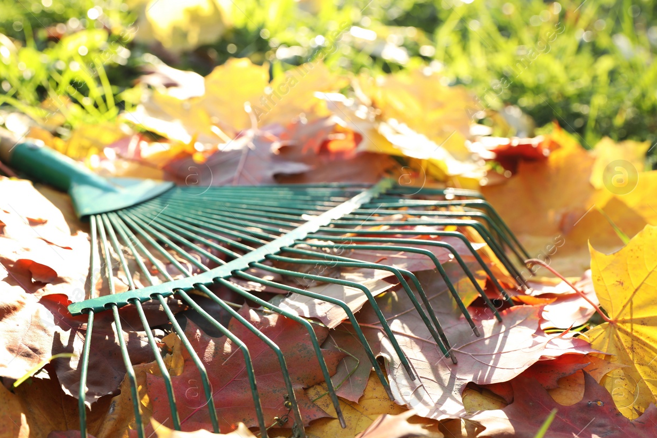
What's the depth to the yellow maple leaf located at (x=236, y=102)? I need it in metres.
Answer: Its depth is about 0.788 metres.
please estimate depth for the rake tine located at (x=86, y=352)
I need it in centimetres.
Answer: Its depth is about 45.0 centimetres.
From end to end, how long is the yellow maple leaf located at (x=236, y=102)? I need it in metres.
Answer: around 0.230 metres
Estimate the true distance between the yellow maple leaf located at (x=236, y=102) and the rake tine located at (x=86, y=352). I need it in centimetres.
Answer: Straight line: 41.7 centimetres.
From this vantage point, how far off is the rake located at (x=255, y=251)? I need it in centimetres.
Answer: I'd estimate 56.5 centimetres.
